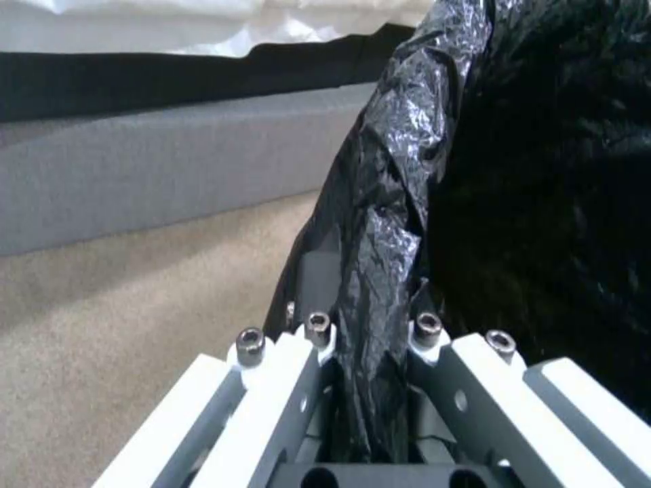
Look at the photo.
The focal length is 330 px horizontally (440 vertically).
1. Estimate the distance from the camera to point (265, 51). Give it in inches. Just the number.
17.7
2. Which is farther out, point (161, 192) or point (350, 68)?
point (350, 68)
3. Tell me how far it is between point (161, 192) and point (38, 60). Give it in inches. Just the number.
7.3
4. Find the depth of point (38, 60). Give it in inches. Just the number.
11.5
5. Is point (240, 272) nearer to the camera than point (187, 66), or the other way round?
point (187, 66)
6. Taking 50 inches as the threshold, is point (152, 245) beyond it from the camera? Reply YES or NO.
NO
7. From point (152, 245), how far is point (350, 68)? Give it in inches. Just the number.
16.4
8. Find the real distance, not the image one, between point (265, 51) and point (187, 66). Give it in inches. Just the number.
4.3
